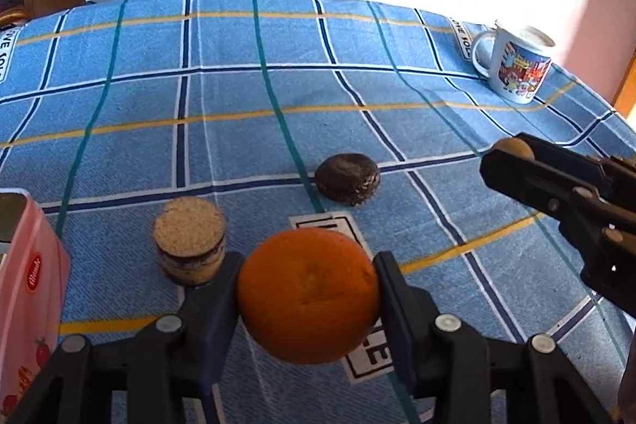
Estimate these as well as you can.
Operator: Does the dark chocolate pastry located at (349, 177) measure less than 0.016 metres from side to side?
Robot: nope
Operator: The dark chocolate pastry located at (349, 177) or the printed mug located at (515, 72): which one is farther away from the camera?
Robot: the printed mug
Operator: Tell me the distance from the viewpoint to the orange located at (307, 288). Measure in m.
Robot: 0.090 metres
